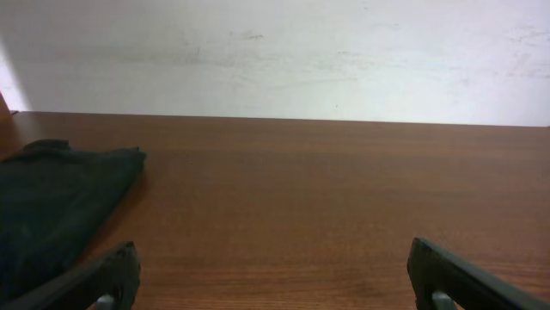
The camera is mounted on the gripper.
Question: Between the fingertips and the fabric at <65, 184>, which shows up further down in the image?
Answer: the fingertips

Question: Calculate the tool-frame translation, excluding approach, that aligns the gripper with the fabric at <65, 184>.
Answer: left 0.258 m and down 0.109 m

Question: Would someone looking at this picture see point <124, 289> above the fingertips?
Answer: no

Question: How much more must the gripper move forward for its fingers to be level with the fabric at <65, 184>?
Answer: ~0.217 m

